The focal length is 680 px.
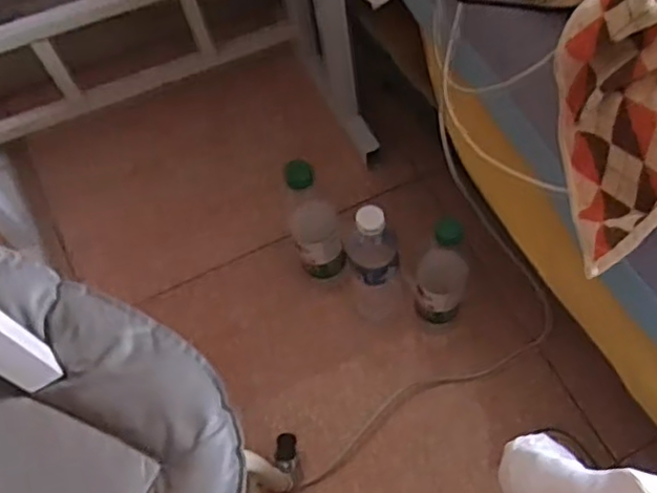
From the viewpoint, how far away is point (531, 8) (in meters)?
0.58

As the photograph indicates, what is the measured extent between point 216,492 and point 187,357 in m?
0.12

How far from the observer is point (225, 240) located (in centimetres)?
104.8

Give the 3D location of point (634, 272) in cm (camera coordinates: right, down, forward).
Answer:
(27.9, 2.3, 58.6)

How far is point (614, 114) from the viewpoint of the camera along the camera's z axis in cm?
53.8

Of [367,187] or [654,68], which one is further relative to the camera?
[367,187]

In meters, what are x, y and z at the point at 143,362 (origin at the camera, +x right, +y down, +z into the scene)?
(-0.156, 0.103, 0.617)

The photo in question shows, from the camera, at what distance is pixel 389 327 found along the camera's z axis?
36.61 inches

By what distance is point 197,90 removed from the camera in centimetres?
115.9

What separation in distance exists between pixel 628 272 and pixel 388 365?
38.6 cm

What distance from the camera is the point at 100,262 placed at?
3.504ft

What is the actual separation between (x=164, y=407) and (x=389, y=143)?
577 mm

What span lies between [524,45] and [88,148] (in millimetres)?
763

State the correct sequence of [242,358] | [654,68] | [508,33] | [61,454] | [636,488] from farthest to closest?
[242,358] > [508,33] > [61,454] > [654,68] > [636,488]

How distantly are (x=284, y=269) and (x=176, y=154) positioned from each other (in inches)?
10.95

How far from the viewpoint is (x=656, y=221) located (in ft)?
1.54

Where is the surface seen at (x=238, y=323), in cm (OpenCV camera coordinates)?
(-11.9, 11.0, 96.6)

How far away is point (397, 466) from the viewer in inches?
32.41

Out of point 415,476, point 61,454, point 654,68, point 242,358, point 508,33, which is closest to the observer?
point 654,68

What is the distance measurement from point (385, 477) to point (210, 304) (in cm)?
34.8

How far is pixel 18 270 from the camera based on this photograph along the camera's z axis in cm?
65.7

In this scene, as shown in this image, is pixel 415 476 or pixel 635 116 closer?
pixel 635 116

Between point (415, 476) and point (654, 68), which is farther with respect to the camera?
point (415, 476)
